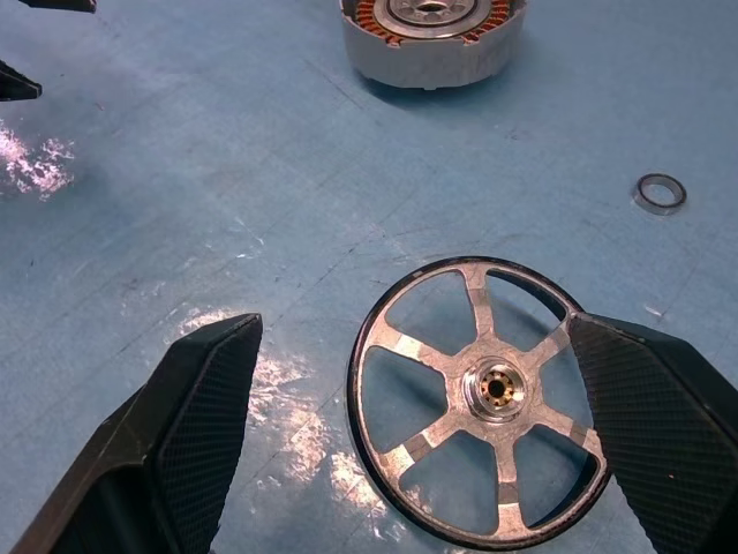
The scene depth at pixel (646, 195) is 20.9 centimetres.
For pixel (460, 443) versus pixel (407, 23), closer to the camera is pixel (460, 443).
Pixel (464, 170) has a depth from the camera of 22.3 centimetres.
Seen from the camera, of pixel (557, 417) and pixel (338, 226) the further one is pixel (338, 226).
